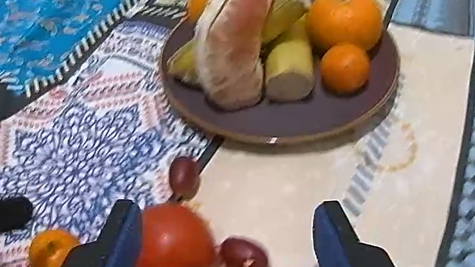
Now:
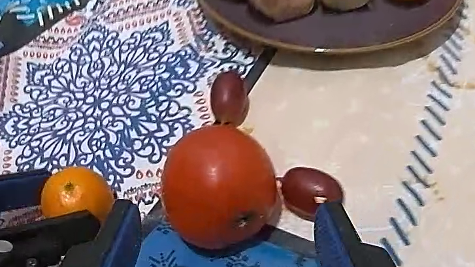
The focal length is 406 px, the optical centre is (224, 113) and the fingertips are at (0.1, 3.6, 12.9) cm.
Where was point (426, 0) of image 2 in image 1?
[360, 92]
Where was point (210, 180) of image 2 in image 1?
[163, 245]
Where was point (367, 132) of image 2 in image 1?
[295, 210]
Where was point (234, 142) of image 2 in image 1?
[184, 216]
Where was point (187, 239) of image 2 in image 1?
out of view
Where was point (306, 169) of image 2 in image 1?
[239, 239]
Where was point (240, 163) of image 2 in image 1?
[187, 233]
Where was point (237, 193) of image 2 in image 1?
[184, 257]
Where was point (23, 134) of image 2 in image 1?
[12, 194]
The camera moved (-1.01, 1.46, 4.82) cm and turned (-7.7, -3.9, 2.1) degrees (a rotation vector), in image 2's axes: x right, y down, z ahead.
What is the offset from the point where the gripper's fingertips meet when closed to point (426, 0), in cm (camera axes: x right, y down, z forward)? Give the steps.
Match in image 1: (360, 92)
Lens distortion: too large to triangulate
Depth: about 23.2 cm
Right of the camera: about 13.1 cm
Down from the camera: about -7.3 cm
From the fingertips = (right, down, depth) - fingertips = (13.1, -7.3, 23.2) - (0.1, 3.6, 12.9) = (13.0, -10.9, 10.3) cm
Between the fingers? no
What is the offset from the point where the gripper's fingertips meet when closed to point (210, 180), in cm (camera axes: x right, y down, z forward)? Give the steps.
Match in image 1: (163, 245)
Lens distortion: too large to triangulate
Depth: about 14.5 cm
Right of the camera = (x - centre x) * depth / focal length = (210 - 224) * 14.5 / 406 = -0.5 cm
Down from the camera = (y - centre y) * depth / focal length = (180 - 113) * 14.5 / 406 = 2.4 cm
From the fingertips = (right, down, depth) - fingertips = (-0.5, 2.4, 14.5) - (0.1, 3.6, 12.9) = (-0.6, -1.2, 1.6) cm
Between the fingers? no
